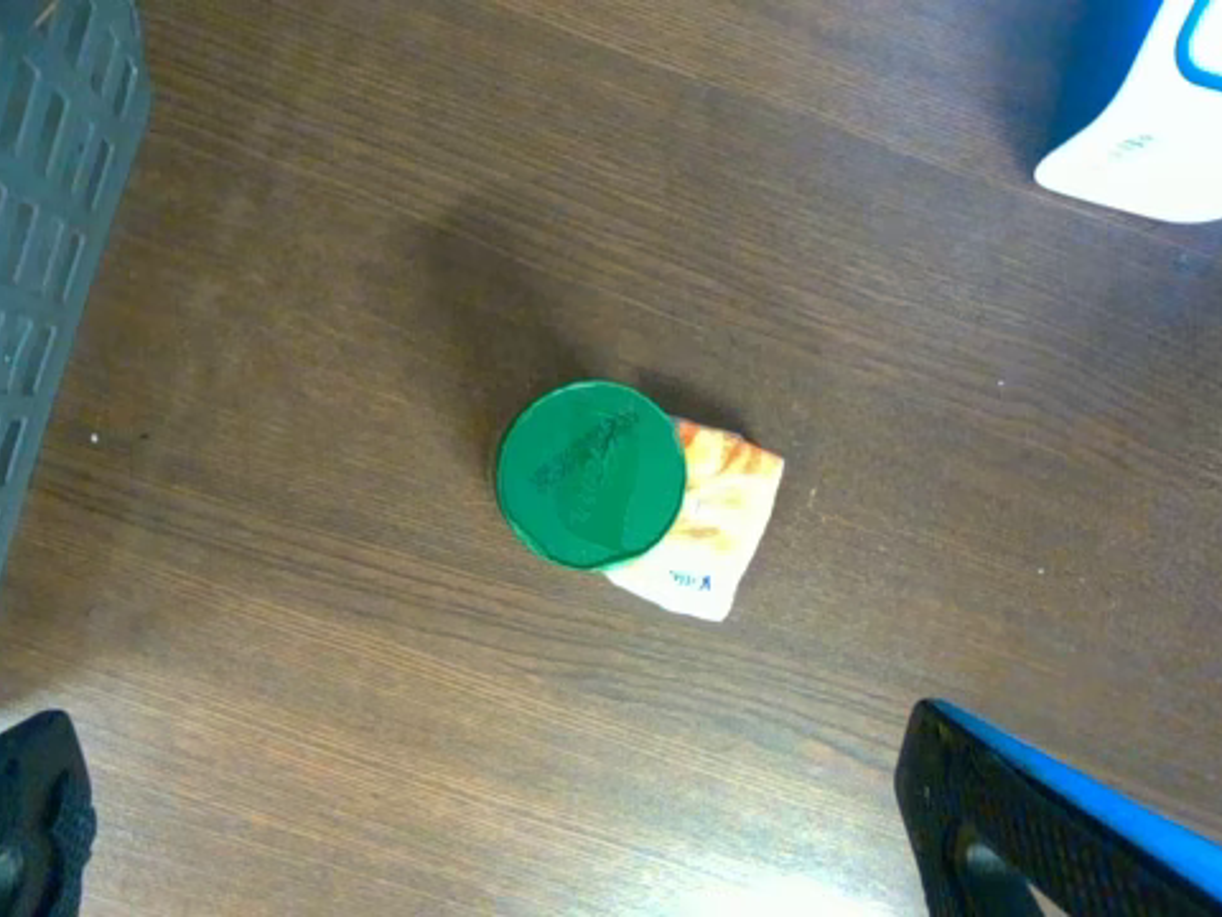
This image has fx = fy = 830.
> Check whether the width of the green-lidded jar is under 6 inches. Answer yes or no.
yes
> What's the camera's distance to the green-lidded jar?
around 11 inches
